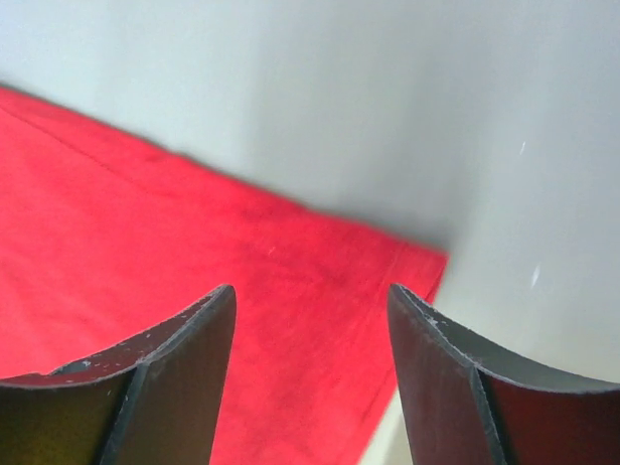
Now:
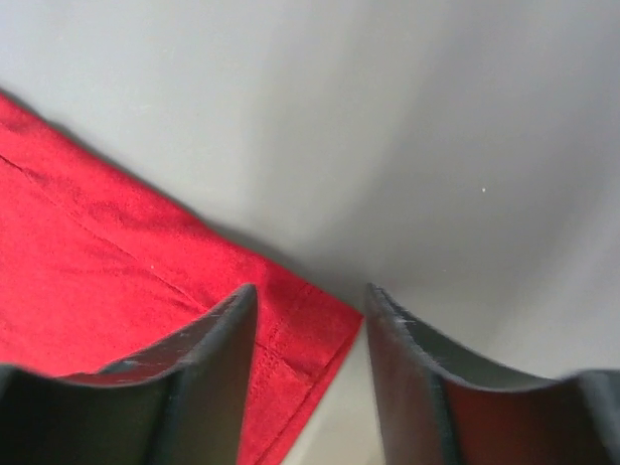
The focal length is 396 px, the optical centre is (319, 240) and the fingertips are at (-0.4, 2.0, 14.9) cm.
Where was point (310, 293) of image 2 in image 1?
[405, 246]
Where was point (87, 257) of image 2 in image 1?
[212, 253]
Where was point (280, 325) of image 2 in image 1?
[383, 276]
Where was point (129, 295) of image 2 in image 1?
[250, 278]
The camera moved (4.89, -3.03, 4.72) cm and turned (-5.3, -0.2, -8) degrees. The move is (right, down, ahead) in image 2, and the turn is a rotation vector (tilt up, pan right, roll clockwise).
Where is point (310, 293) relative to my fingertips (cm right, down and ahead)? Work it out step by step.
Same point in image 1: (405, 246)
Lens distortion: small
Corrected for the turn = (405, 246) rotated by (5.3, 0.2, 8) degrees = (407, 221)
Parallax in x = 407 - 310 = 97 px
Pixels from centre = 407 - 319 = 88 px
Depth = (focal length · move right - pixels from centre · move ahead) / parallax = (396 · 4.89 - 88 · 4.72) / 97 = (1936.44 - 415.36) / 97 = 1521.08 / 97 = 15.7 cm
Right of the camera = (x - centre x) · depth / focal length = (310 - 319) · 15.7 / 396 = -0.4 cm
Down from the camera = (y - centre y) · depth / focal length = (293 - 240) · 15.7 / 396 = 2.1 cm
Offset = (right, down, depth) - fingertips = (-0.4, 2.1, 15.7) - (-0.4, 2.0, 14.9) = (0.0, 0.1, 0.8) cm
Between the fingers? yes
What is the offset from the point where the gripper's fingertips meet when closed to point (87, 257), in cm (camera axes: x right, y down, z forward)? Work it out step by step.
Same point in image 1: (212, 253)
Lens distortion: small
Corrected for the turn = (212, 253) rotated by (5.3, 0.2, 8) degrees = (215, 201)
Parallax in x = 215 - 87 = 128 px
Pixels from centre = 215 - 319 = -104 px
Depth = (focal length · move right - pixels from centre · move ahead) / parallax = (396 · 4.89 - (-104) · 4.72) / 128 = (1936.44 - (-490.88)) / 128 = 2427.32 / 128 = 19.0 cm
Right of the camera ≈ -11.3 cm
Down from the camera ≈ 0.8 cm
Offset = (right, down, depth) - fingertips = (-11.3, 0.8, 19.0) - (-0.4, 2.0, 14.9) = (-10.9, -1.2, 4.1) cm
Between the fingers? no
